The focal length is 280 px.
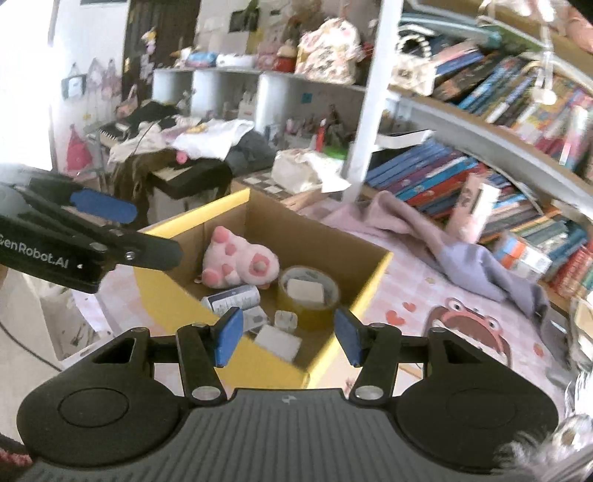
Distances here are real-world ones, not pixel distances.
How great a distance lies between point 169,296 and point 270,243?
0.213m

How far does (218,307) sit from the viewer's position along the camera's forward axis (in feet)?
1.097

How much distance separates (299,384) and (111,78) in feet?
8.820

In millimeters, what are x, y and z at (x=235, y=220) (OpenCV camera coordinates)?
(-80, -42, 426)

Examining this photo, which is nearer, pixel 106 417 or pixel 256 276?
pixel 106 417

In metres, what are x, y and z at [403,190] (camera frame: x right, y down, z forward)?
(0.306, -0.152, 0.678)

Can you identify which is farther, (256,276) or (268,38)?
(268,38)

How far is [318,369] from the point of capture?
0.211 metres

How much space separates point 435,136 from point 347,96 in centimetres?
33.5

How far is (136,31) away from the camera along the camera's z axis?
1469mm

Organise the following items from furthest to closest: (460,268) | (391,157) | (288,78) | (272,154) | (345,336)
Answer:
(288,78), (272,154), (391,157), (460,268), (345,336)

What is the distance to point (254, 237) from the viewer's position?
1.492 feet

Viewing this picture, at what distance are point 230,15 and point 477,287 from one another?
1468 millimetres

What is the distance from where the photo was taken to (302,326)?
0.350 metres

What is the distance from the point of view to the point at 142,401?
49mm

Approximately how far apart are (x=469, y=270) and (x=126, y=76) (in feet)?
8.711

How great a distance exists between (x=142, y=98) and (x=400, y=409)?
2.347m

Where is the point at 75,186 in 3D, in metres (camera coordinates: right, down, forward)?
(-0.151, -0.044, 0.152)

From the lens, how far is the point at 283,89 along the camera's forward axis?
0.883m

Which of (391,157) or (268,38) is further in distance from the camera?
(268,38)

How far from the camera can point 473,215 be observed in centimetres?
50.6

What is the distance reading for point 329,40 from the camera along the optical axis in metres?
0.538

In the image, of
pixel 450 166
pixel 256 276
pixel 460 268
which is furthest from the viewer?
pixel 450 166
